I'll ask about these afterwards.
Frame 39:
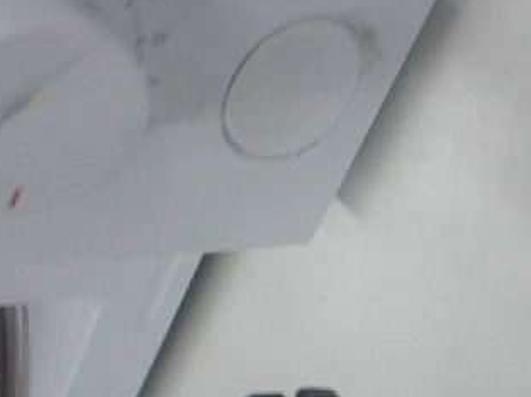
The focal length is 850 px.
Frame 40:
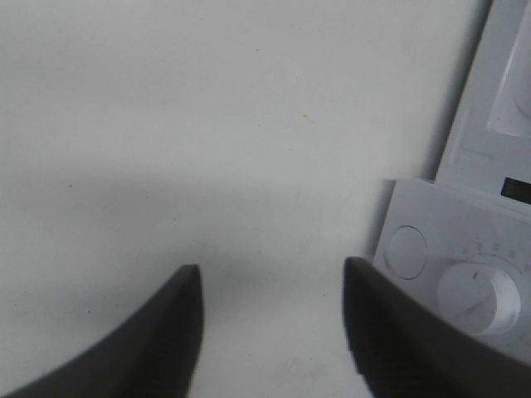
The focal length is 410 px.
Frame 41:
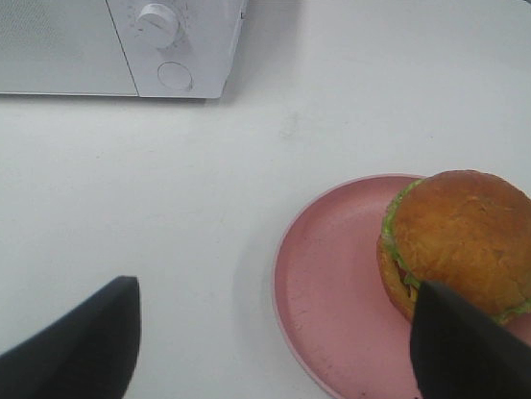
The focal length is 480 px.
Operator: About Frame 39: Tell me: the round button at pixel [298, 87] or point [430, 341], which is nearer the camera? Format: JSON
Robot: {"estimate": "round button at pixel [298, 87]"}
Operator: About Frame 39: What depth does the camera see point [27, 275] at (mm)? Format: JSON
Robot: {"estimate_mm": 171}
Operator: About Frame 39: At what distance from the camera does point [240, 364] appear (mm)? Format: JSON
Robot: {"estimate_mm": 256}
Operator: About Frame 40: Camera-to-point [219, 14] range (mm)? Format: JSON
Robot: {"estimate_mm": 233}
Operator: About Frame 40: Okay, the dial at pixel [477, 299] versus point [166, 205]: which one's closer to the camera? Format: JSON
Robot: {"estimate": "dial at pixel [477, 299]"}
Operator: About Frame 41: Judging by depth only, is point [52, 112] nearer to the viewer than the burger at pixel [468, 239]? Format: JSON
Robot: {"estimate": false}
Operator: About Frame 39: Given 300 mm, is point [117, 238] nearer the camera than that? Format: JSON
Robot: {"estimate": true}
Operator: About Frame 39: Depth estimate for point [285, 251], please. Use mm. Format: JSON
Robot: {"estimate_mm": 244}
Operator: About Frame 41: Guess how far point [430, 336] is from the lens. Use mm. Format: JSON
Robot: {"estimate_mm": 111}
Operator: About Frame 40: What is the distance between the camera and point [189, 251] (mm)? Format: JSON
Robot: {"estimate_mm": 269}
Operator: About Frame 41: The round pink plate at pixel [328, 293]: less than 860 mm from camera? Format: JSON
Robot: {"estimate": true}
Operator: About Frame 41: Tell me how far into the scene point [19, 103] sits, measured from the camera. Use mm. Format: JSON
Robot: {"estimate_mm": 561}
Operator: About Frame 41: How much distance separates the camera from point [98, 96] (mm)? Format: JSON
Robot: {"estimate_mm": 559}
